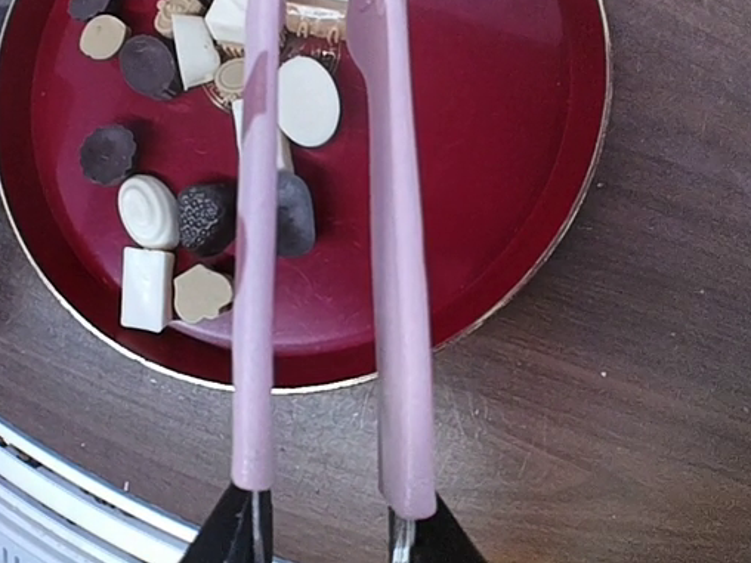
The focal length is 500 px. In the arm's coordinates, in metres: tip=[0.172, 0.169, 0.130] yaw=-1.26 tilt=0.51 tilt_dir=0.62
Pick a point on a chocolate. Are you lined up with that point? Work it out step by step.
Chocolate: pixel (148, 61)
Going straight down, the gripper lands at: (371, 377)
Error right in the image ≈ -0.099 m
Error up in the image ≈ 0.138 m
Image right, in the arm's axes = (cos(yaw), sin(yaw)) = (cos(-1.26), sin(-1.26)) = (0.306, -0.952)
Image up, in the arm's axes = (-sin(yaw), cos(yaw)) = (0.952, 0.306)
Move = error right × image right + error up × image up = -0.099 × (0.306, -0.952) + 0.138 × (0.952, 0.306) = (0.101, 0.136) m
New position = tip + move = (0.172, 0.169) + (0.101, 0.136) = (0.273, 0.305) m
Length of the move = √(0.101² + 0.136²) = 0.169 m
Lined up (within 0.02 m)? 0.169 ≥ 0.02, so no
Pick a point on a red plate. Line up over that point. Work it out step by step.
Red plate: pixel (507, 16)
Going straight down, the gripper lands at: (371, 377)
Error right in the image ≈ 0.066 m
Error up in the image ≈ 0.153 m
Image right, in the arm's axes = (cos(yaw), sin(yaw)) = (cos(-1.26), sin(-1.26)) = (0.306, -0.952)
Image up, in the arm's axes = (-sin(yaw), cos(yaw)) = (0.952, 0.306)
Move = error right × image right + error up × image up = 0.066 × (0.306, -0.952) + 0.153 × (0.952, 0.306) = (0.166, -0.016) m
New position = tip + move = (0.172, 0.169) + (0.166, -0.016) = (0.338, 0.153) m
Length of the move = √(0.166² + (-0.016)²) = 0.167 m
Lined up before the move (within 0.02 m)? 0.167 ≥ 0.02, so no
